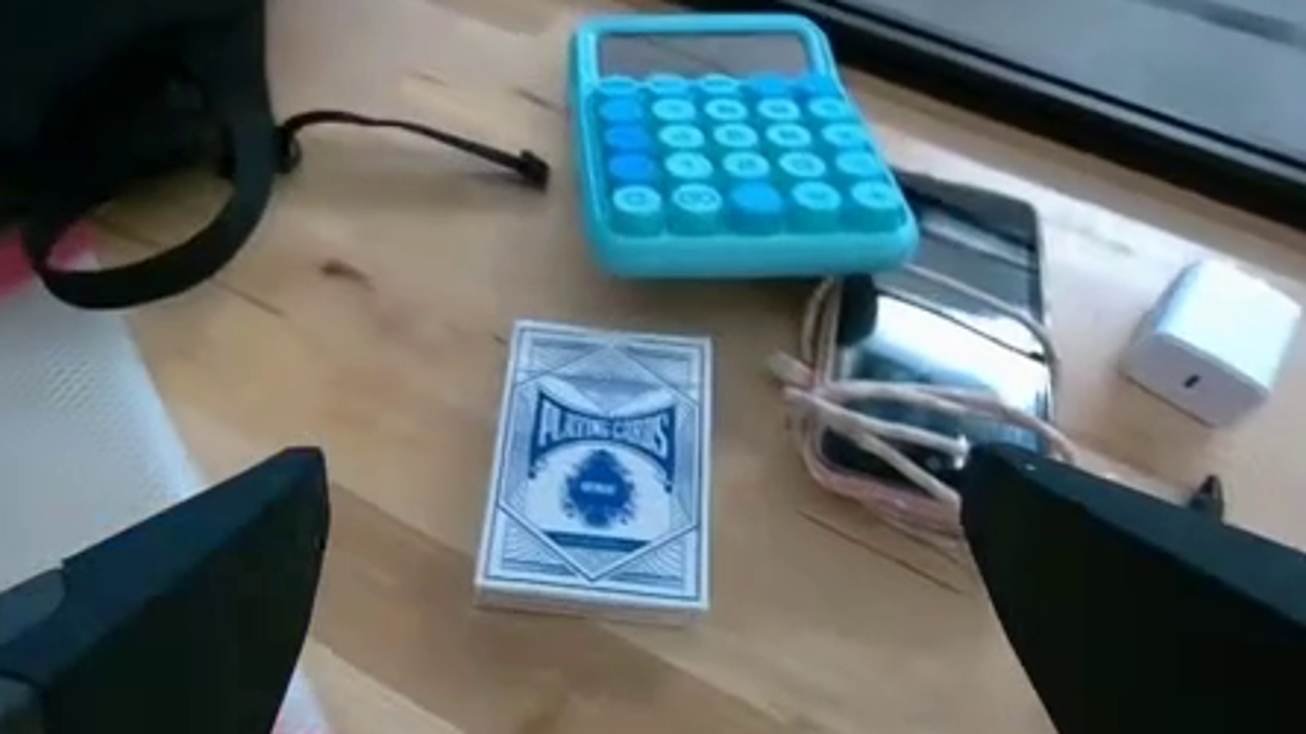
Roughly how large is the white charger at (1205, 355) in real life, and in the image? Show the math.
Actual span ~ 5.4 cm
Endpoints: (1174, 407), (1253, 277)
Span in pixels = sqrt((1253 - 1174)**2 + (407 - 277)**2) = 152 px
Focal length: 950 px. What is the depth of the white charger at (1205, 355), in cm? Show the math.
Distance from the camera = focal length * actual span / span in pixels = 950 * 5.4 / 152 = 33.8 cm
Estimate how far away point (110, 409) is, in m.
0.30
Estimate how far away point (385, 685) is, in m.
0.27
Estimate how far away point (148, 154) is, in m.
0.34
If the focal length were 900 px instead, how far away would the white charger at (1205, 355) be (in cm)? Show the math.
Distance from the camera = focal length * actual span / span in pixels = 900 * 5.4 / 152 = 32.0 cm
